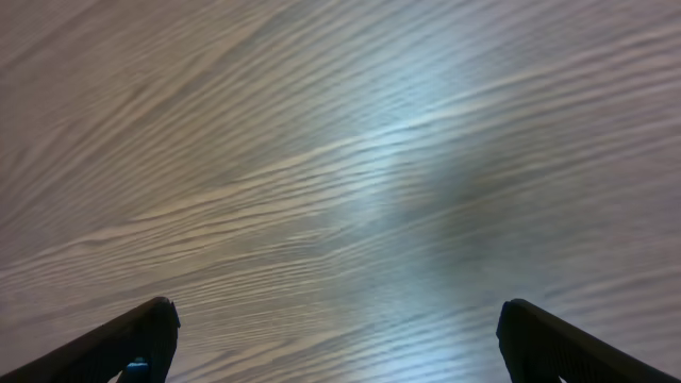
Which lies at a shorter distance from the camera: the point at (105, 360) or the point at (647, 169)?
the point at (105, 360)
which of the point at (438, 52) and the point at (260, 338) does the camera see from farther away
the point at (260, 338)
Tell me the distance from the camera to the point at (517, 128). No need to be exact.
26 centimeters
What is the true 3D distance from the point at (438, 52) to the point at (365, 304)? No need to be exact.
22 centimeters
What's the distance from my viewpoint to the point at (75, 99)? No need to be exact.
36 centimeters
Let me know the depth of the point at (365, 304). No need to be exact.
31 centimeters
